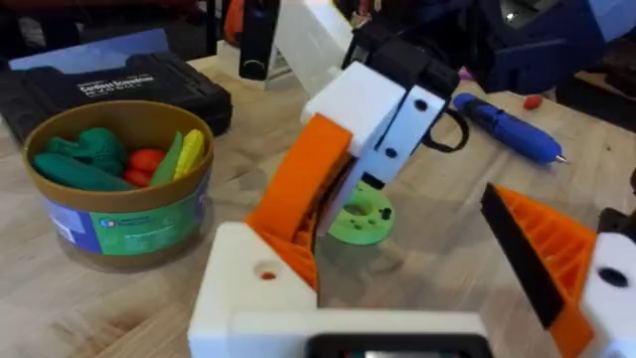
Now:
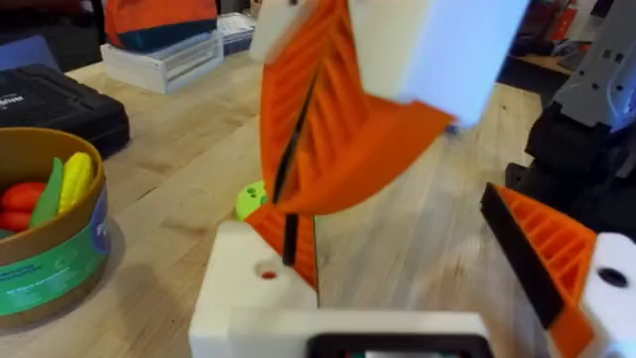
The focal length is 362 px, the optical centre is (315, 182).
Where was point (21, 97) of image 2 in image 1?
[151, 78]
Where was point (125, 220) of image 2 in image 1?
[217, 196]
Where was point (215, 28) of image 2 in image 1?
hidden
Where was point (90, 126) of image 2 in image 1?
[202, 110]
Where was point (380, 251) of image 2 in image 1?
[448, 270]
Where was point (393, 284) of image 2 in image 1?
[457, 306]
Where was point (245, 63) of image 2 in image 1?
hidden
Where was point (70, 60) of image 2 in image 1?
[180, 52]
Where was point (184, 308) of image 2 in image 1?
hidden
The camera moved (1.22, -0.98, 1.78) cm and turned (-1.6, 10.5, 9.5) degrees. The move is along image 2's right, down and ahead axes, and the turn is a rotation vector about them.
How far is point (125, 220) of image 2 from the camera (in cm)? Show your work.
Same point in image 1: (217, 196)
Lens distortion: small
Without the rotation = (217, 196) rotated by (1.6, -10.5, -9.5) degrees = (145, 209)
Parallax in x = 145 - 125 = 20 px
Pixels from centre = 145 - 315 = -170 px
Depth = (focal length * move right - pixels from centre * move ahead) / parallax = (362 * 1.22 - (-170) * 1.78) / 20 = (441.64 - (-302.6)) / 20 = 744.24 / 20 = 37.2 cm
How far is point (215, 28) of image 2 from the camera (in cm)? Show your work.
Same point in image 1: hidden, so can't triangulate
Depth: about 69.2 cm
